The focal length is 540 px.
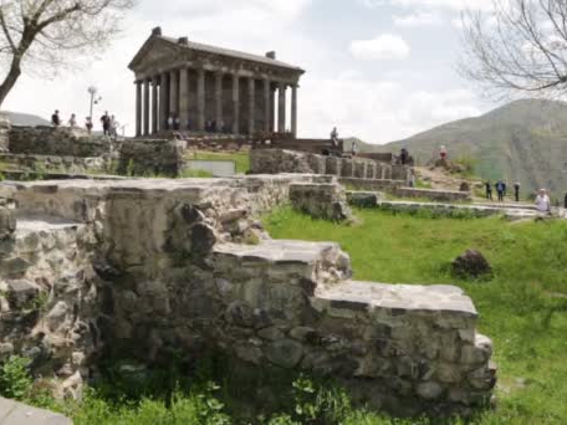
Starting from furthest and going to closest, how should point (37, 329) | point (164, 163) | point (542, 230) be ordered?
point (164, 163) > point (542, 230) > point (37, 329)

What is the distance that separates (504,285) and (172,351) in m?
5.78

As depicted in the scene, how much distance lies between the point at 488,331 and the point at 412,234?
13.3ft

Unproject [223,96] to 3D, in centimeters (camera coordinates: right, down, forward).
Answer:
(-505, -978, 4537)

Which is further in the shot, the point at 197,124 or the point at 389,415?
the point at 197,124

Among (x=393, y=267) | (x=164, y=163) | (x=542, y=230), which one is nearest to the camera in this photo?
(x=393, y=267)

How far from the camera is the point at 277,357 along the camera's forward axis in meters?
4.74

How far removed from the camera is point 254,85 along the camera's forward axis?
45.6 m

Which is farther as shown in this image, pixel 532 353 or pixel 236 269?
pixel 532 353

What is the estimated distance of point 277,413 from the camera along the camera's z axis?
4.39 m

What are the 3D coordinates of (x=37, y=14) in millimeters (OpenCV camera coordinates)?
(-9270, -7504, 20778)

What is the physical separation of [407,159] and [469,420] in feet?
82.8

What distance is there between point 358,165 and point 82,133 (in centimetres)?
1070

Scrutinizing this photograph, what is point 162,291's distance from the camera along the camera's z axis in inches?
204

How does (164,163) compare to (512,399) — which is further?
(164,163)

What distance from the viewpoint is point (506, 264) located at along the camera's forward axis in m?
9.29

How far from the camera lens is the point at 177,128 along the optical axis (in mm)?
39694

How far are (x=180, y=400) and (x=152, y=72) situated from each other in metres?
43.9

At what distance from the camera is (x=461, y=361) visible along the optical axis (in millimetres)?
4334

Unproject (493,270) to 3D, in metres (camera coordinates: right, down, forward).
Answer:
(3.61, 1.00, 9.04)

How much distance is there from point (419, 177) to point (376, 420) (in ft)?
86.3

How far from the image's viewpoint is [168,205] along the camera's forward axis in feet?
17.0

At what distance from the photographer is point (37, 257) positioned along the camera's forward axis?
4.21 metres
